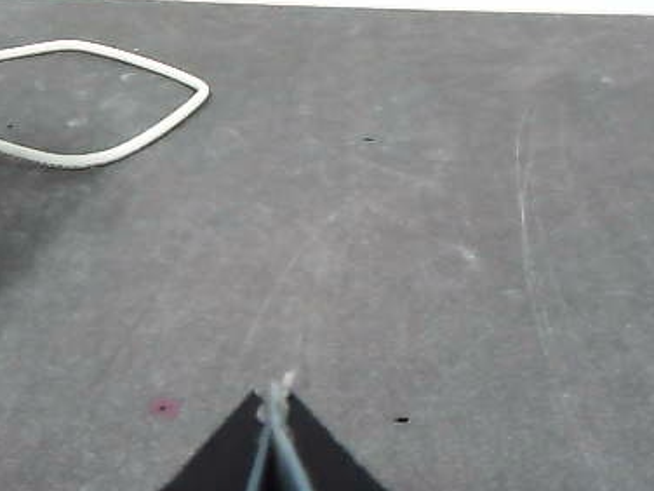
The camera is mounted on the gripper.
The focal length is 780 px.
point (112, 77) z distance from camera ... 54.9 cm
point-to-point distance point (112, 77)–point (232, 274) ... 25.4 cm
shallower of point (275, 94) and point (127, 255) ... Point (127, 255)
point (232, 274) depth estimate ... 36.1 cm
